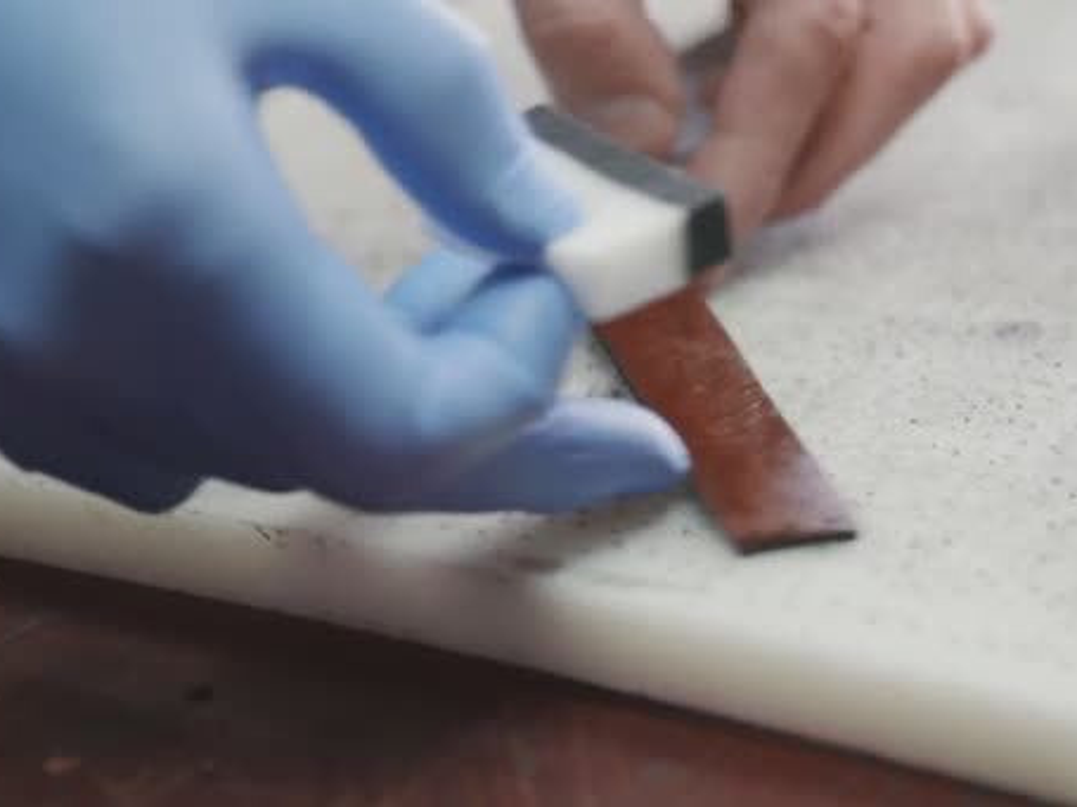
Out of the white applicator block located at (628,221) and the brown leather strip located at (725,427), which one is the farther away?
My answer is the brown leather strip.
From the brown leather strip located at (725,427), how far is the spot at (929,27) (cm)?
Straight line: 12.1cm.
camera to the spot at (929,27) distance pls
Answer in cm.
The spot at (929,27) sits about 44.6cm away.
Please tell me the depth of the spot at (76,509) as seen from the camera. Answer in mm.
That's 363mm.
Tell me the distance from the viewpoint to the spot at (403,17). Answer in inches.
Roughly 11.4in from the viewpoint.
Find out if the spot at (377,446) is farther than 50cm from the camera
No
